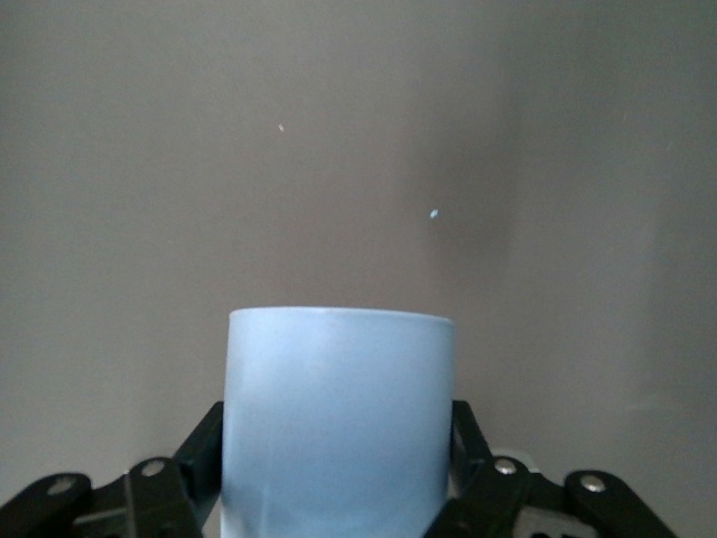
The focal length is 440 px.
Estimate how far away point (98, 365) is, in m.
0.39
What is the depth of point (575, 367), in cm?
38.9
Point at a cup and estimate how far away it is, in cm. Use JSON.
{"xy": [340, 392], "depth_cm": 10.1}
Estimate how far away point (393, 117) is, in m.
0.38
